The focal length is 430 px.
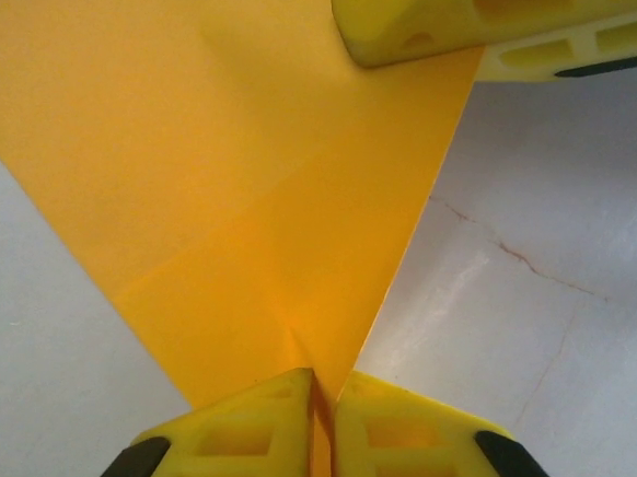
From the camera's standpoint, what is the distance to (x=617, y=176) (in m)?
0.121

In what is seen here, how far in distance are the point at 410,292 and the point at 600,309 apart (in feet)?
0.184

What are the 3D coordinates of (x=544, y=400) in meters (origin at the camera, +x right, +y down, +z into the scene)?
(0.060, 0.043, 0.115)

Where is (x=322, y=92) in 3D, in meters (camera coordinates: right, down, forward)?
(0.001, -0.035, 0.103)

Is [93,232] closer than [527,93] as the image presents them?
Yes

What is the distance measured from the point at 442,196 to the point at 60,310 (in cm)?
9.4

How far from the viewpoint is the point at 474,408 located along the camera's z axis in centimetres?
11.2

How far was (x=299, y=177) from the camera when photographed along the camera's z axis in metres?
0.102

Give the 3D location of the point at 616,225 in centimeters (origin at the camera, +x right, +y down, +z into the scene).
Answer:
(8.4, -0.4, 12.1)

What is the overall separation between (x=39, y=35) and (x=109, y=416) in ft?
0.281

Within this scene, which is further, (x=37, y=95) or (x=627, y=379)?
(x=627, y=379)

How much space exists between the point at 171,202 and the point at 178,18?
0.141ft

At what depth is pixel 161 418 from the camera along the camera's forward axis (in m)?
0.097

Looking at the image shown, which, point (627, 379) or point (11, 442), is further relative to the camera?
point (627, 379)

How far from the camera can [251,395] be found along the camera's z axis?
0.078m

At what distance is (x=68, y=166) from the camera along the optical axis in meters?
0.093

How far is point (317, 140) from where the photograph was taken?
0.337 ft

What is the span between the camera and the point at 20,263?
92 millimetres

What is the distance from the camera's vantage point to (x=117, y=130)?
0.095m
